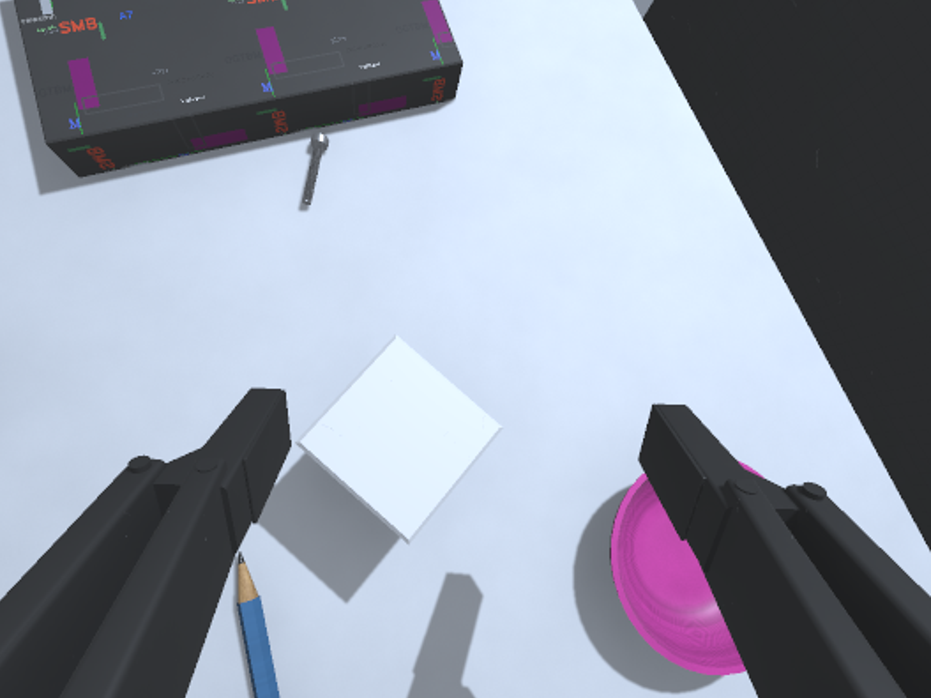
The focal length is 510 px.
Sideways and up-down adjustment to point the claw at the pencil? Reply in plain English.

Pointing the fingers straight at the pencil calls for a shift of 81 millimetres left and 136 millimetres down.

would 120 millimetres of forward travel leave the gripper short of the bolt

Yes.

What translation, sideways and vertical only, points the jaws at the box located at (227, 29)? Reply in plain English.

You point straight at the box located at (227, 29) after moving 118 millimetres left and 121 millimetres up.

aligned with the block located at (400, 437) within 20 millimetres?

No.

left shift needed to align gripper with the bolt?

Yes.

